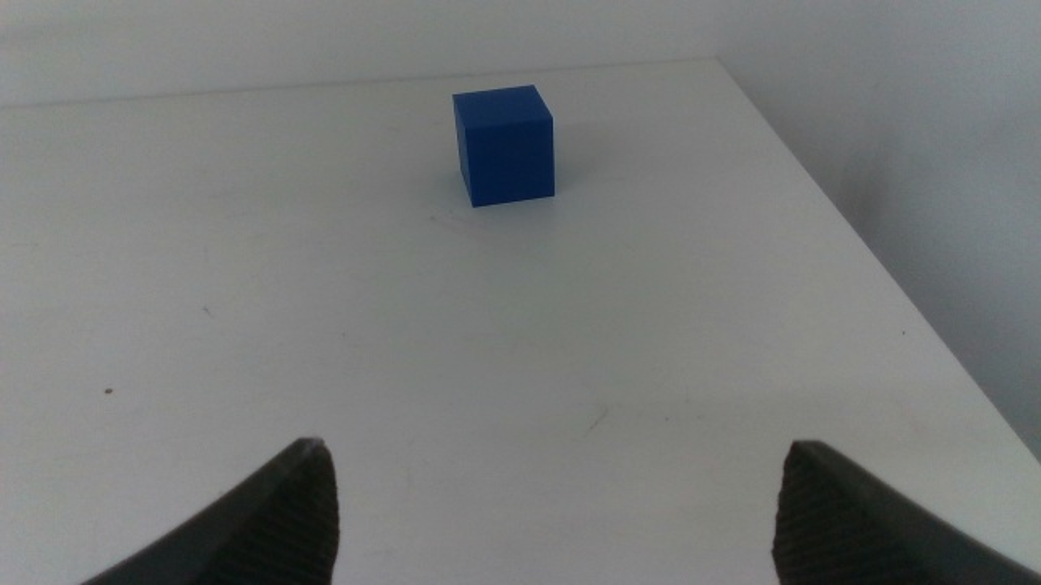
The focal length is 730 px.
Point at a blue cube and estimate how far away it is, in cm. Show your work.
Location: (505, 121)
Endpoints: (500, 90), (513, 200)
Size in the image = √((513 − 500)² + (200 − 90)²) = 111 px
Actual size ≈ 6.7 cm
Distance = focal length × actual size ÷ size in the image = 730 × 6.7 ÷ 111 = 44.1 cm
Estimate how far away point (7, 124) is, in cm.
57.0
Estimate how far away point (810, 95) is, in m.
0.655
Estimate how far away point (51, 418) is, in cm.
31.9
